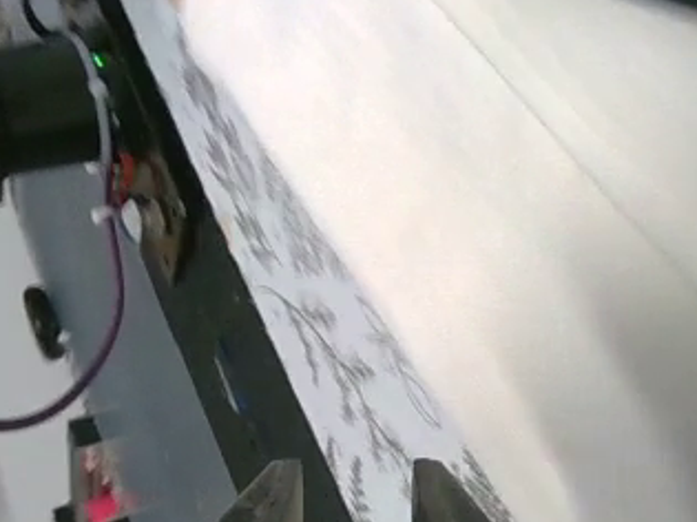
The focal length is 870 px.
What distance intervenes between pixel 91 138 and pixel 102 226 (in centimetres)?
16.3

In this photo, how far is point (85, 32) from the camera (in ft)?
1.491

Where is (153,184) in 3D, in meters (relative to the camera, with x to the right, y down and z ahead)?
(-0.094, -0.036, 0.430)

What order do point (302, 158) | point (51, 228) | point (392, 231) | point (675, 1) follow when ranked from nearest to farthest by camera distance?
point (675, 1) < point (392, 231) < point (302, 158) < point (51, 228)

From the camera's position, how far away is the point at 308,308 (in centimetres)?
30.3

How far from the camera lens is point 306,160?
0.912 feet

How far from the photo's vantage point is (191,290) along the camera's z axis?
430mm

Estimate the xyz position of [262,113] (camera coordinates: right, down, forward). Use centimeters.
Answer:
(-2.9, -4.9, 30.1)

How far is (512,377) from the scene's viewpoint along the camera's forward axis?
0.202m

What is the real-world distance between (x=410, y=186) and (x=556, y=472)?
0.080m

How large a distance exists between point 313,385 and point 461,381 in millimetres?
102

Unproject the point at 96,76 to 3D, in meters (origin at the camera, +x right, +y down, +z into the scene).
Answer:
(-0.120, -0.087, 0.428)

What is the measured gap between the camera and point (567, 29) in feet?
0.547

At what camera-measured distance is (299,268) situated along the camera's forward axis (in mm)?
302

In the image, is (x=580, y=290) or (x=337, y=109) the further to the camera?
(x=337, y=109)

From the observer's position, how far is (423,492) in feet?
0.402

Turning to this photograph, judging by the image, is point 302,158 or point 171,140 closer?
point 302,158

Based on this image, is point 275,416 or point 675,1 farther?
point 275,416

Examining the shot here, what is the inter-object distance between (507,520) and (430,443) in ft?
0.121

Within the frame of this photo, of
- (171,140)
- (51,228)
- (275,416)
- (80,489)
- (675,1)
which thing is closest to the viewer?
(675,1)

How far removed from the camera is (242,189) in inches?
13.23

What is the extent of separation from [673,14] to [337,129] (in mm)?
125

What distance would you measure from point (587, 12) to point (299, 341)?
181mm
